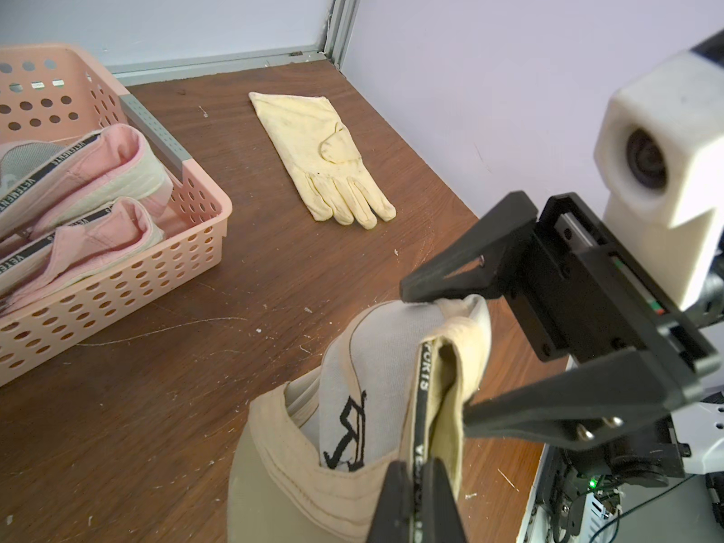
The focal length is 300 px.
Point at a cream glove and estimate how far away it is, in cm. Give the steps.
Pixel: (310, 136)
Edges: (283, 95), (361, 225)
Size in the image = √((361 - 283)² + (225 - 95)²) = 152 px
Physical size ≈ 24.4 cm
Distance = focal length · physical size / size in the image = 300 · 24.4 / 152 = 48.2 cm
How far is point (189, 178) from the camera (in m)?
0.286
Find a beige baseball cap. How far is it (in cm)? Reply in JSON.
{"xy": [331, 425], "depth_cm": 16.5}
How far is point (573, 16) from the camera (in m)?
0.423
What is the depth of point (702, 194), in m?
0.081
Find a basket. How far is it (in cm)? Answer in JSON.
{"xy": [45, 93], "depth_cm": 27.6}
